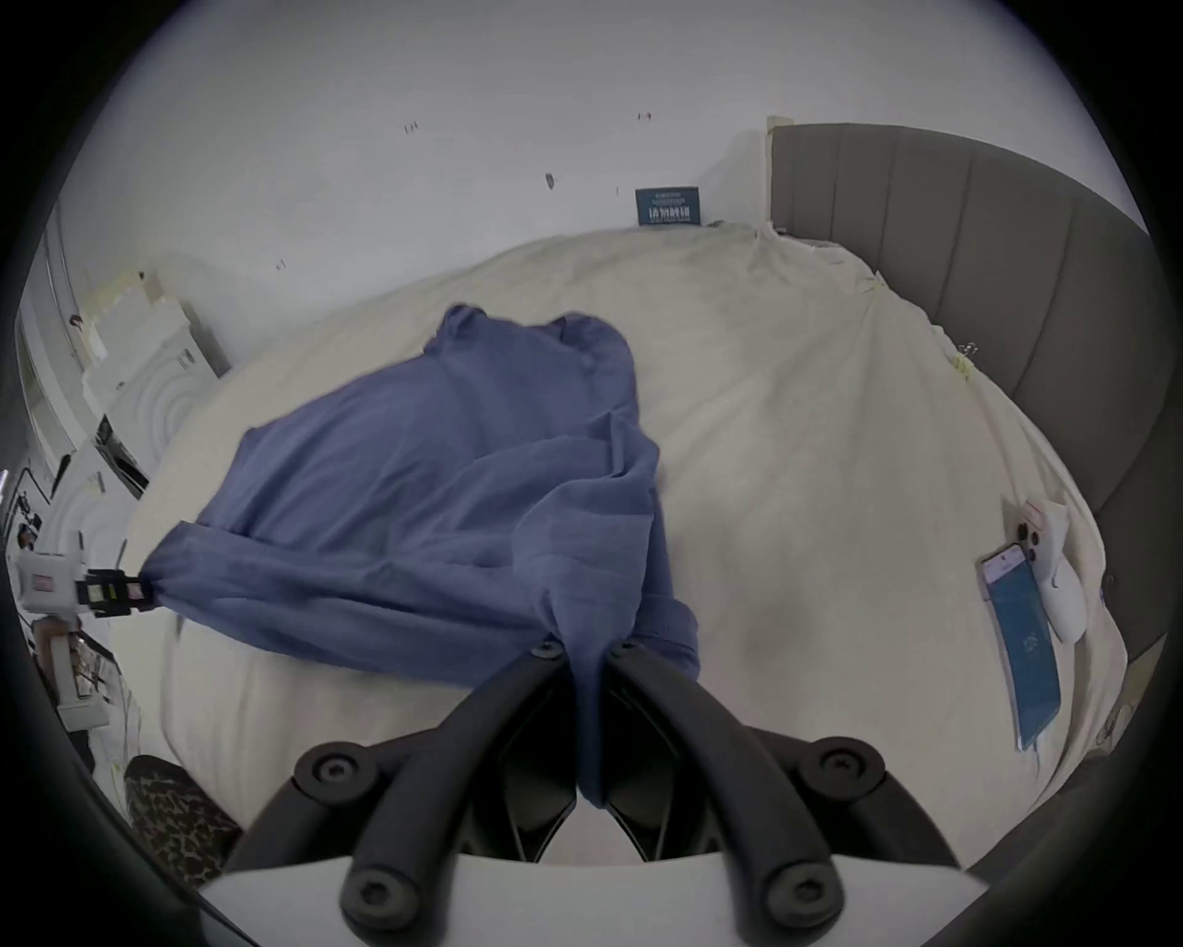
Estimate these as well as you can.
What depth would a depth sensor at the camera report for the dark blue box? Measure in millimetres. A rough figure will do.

775 millimetres

